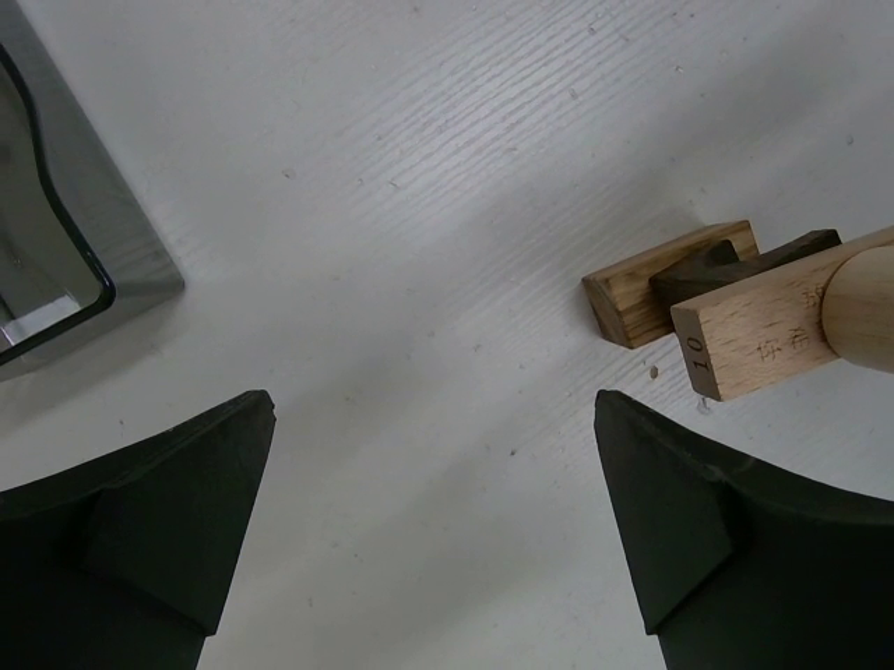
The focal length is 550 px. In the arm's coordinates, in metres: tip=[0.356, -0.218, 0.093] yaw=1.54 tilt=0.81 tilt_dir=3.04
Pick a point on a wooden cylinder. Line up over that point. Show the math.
Wooden cylinder: pixel (858, 303)
Spot straight below the gripper: (423, 366)
Offset right in the picture ≈ 0.092 m
Offset up in the picture ≈ 0.027 m
Picture right, in the arm's axes = (cos(yaw), sin(yaw)) = (cos(1.54), sin(1.54)) = (0.031, 1.000)
Picture up, in the arm's axes = (-sin(yaw), cos(yaw)) = (-1.000, 0.031)
Move = offset right · picture right + offset up · picture up = 0.092 · (0.031, 1.000) + 0.027 · (-1.000, 0.031) = (-0.024, 0.093) m
Goal = tip + move = (0.356, -0.218) + (-0.024, 0.093) = (0.332, -0.125) m
Distance to move = √((-0.024)² + 0.093²) = 0.096 m
Lined up before moving (within 0.02 m)? 0.096 ≥ 0.02, so no
